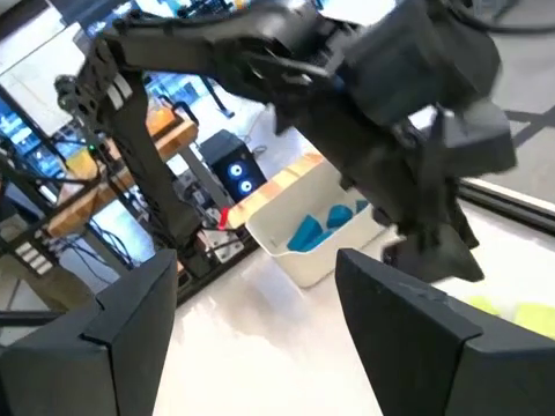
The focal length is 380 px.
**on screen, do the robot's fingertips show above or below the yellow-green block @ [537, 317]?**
above

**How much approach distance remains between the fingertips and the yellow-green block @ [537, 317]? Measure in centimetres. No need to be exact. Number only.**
18

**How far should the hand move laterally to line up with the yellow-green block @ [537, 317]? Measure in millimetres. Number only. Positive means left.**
-258

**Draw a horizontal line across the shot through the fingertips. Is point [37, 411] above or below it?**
below

